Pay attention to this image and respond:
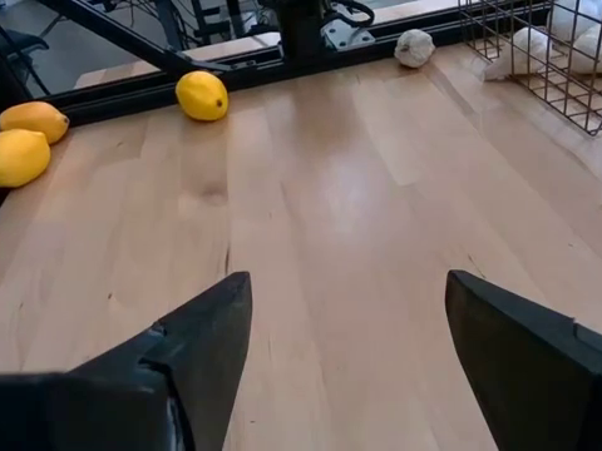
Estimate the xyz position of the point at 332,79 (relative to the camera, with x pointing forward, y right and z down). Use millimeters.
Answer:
(495, 39, -177)

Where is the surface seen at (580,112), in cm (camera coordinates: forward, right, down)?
(36.6, 25.4, -10.3)

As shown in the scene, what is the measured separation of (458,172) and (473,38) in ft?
0.911

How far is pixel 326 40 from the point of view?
0.511 metres

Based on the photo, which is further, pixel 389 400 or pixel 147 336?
pixel 389 400

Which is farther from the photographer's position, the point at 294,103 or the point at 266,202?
the point at 294,103

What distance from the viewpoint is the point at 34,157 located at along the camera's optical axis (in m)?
0.414

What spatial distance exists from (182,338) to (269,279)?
21.2 cm

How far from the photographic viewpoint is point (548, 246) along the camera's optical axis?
0.264m

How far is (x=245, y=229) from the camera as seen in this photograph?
0.321 m

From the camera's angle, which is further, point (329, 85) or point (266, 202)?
point (329, 85)

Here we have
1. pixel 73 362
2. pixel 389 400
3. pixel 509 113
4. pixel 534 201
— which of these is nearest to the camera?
pixel 389 400

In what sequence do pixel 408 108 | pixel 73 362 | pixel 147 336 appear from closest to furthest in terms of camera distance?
pixel 147 336
pixel 73 362
pixel 408 108

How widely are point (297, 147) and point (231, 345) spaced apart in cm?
32.5

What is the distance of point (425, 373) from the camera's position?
0.710 ft

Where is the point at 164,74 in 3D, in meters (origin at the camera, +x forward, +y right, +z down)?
(0.515, -0.171, -0.190)

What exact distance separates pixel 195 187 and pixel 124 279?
109 mm

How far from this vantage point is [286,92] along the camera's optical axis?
0.488 meters

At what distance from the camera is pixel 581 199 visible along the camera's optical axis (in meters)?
0.289

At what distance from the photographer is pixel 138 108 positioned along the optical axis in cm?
50.5

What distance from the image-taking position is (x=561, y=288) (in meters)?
0.240

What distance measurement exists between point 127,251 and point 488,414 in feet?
0.976

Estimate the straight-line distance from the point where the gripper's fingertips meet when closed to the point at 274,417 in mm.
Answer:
134

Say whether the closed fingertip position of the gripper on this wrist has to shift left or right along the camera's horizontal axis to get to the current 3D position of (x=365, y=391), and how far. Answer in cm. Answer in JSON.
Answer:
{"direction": "right", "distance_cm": 2.2}

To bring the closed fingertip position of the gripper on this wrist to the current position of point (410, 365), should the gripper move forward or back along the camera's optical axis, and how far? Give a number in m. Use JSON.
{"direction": "forward", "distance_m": 0.112}

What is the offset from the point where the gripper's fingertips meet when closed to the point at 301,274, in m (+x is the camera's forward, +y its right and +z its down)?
(0.170, -0.012, 0.015)

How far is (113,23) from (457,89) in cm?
37.7
